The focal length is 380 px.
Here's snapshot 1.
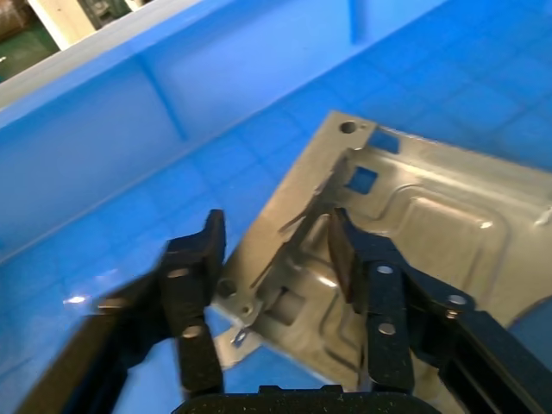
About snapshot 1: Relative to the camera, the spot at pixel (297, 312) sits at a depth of 16.9 cm.
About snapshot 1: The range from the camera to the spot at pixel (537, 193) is 18.0 cm.
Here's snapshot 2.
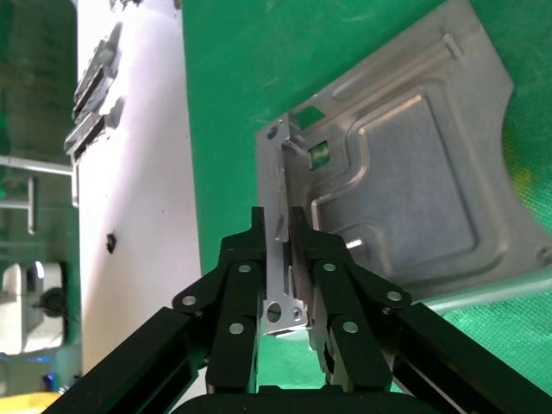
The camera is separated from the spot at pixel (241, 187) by 24.6 cm.
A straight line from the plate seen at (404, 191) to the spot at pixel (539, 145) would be 5.1 cm long.
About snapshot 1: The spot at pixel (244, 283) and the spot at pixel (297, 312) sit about 3.0 cm from each other.
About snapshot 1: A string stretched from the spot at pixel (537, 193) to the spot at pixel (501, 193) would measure 1.4 cm.
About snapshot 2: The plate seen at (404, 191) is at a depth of 17.1 cm.
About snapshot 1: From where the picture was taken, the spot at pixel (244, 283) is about 15.7 cm away.
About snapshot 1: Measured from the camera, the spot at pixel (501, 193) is 18.4 cm away.
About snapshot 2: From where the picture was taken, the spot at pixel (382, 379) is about 8.0 cm away.
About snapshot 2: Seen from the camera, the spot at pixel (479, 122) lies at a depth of 15.8 cm.
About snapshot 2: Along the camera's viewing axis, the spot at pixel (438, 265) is 15.6 cm out.
